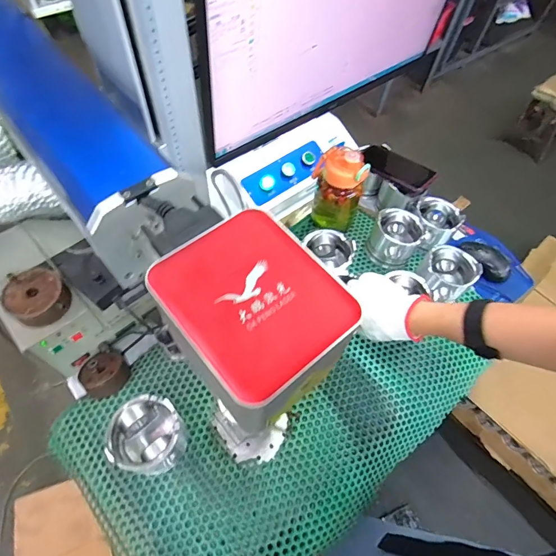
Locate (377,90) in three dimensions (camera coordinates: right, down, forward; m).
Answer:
(0.578, -1.091, 2.241)

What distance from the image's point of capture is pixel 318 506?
1.776 feet

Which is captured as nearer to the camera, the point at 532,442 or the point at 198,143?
the point at 198,143

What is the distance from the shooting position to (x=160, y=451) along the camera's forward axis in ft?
1.677

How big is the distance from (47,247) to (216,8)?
41.3 centimetres

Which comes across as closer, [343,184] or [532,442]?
[343,184]

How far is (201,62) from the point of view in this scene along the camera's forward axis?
433mm

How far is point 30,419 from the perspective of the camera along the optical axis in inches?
51.10

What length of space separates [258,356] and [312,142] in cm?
74.6

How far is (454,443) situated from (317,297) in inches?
52.62

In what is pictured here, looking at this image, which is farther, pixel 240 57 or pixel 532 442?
pixel 532 442

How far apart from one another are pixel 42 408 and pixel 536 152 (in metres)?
2.851

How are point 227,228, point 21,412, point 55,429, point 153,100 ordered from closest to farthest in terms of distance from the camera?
point 227,228
point 153,100
point 55,429
point 21,412

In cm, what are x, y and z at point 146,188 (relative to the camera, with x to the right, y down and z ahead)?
(-10.7, -7.3, 31.1)

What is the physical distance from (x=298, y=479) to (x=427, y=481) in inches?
33.48

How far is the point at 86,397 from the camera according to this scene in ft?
1.991

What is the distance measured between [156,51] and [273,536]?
605 mm

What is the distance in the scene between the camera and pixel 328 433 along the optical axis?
1.936 feet

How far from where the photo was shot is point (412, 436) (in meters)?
0.625

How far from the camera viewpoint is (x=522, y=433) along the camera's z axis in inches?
46.27

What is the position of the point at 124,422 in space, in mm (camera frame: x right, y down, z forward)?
(-208, 196, 520)

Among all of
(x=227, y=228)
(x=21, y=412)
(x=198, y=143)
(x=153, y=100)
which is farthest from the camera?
(x=21, y=412)

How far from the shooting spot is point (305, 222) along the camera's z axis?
0.811 m
